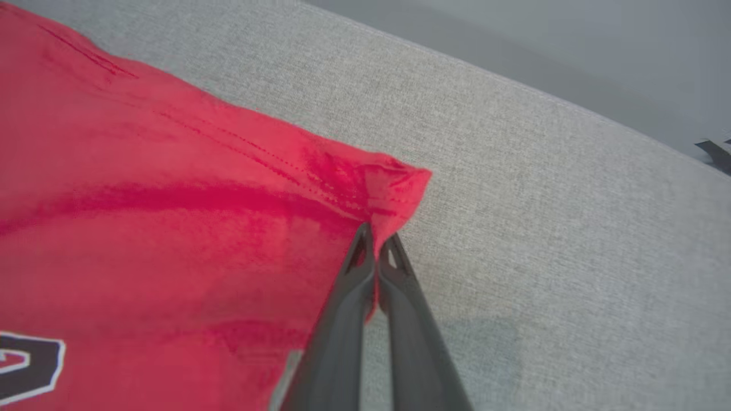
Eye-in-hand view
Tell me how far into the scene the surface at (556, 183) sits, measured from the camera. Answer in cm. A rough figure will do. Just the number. 18
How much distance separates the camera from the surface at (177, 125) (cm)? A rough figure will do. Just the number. 16
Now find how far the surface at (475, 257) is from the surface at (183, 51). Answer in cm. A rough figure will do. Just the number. 22
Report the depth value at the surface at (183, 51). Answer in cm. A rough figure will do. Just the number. 17
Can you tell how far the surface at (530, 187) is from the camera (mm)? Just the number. 175
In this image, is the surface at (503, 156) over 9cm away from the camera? yes
